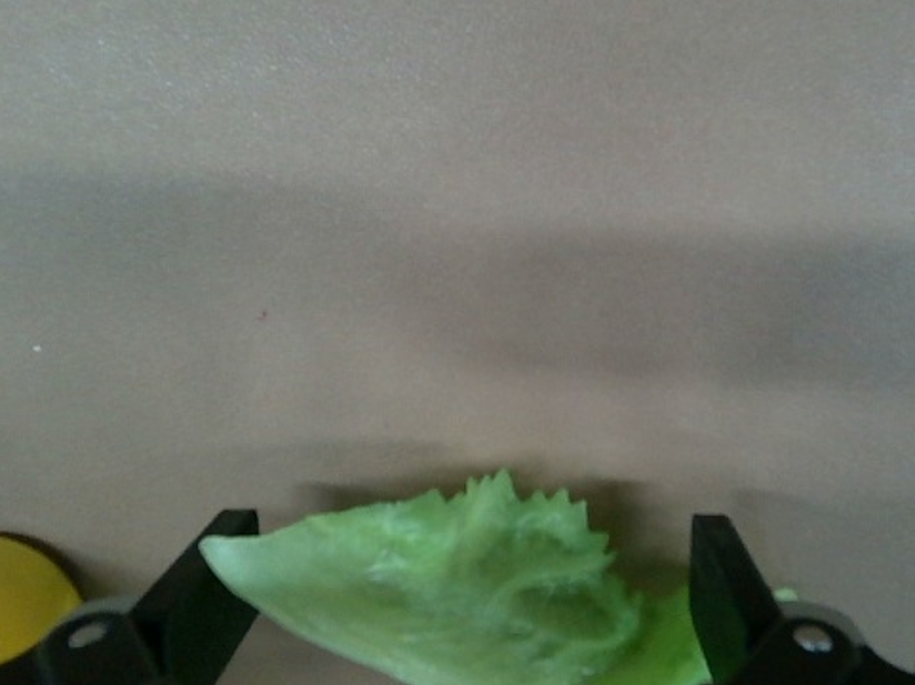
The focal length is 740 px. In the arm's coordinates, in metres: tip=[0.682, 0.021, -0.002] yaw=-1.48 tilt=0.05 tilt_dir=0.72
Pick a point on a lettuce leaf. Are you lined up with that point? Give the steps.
Lettuce leaf: pixel (480, 594)
Where the gripper would land: (481, 531)
Offset right in the image ≈ 0.002 m
Offset up in the image ≈ 0.001 m
Image right, in the arm's axes = (cos(yaw), sin(yaw)) = (cos(-1.48), sin(-1.48)) = (0.091, -0.996)
Image up, in the arm's axes = (-sin(yaw), cos(yaw)) = (0.996, 0.091)
Move = offset right × image right + offset up × image up = 0.002 × (0.091, -0.996) + 0.001 × (0.996, 0.091) = (0.001, -0.002) m
Goal = tip + move = (0.682, 0.021) + (0.001, -0.002) = (0.683, 0.019) m
Length of the move = √(0.001² + (-0.002)²) = 0.002 m
Lined up (within 0.02 m)? 0.002 < 0.02, so yes
